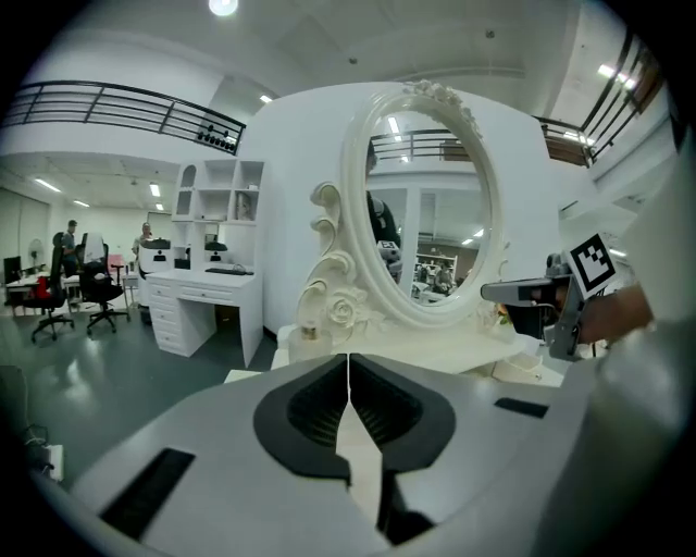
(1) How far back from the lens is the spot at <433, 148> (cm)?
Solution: Approximately 240.7 cm.
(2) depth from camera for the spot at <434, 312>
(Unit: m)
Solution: Somewhere near 0.361 m.
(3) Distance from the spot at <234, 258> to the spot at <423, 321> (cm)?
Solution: I'd say 253.2 cm.
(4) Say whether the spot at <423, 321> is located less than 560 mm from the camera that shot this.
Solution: Yes
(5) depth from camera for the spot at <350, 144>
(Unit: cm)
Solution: About 26.1 cm from the camera.
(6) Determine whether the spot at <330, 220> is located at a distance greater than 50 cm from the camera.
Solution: No
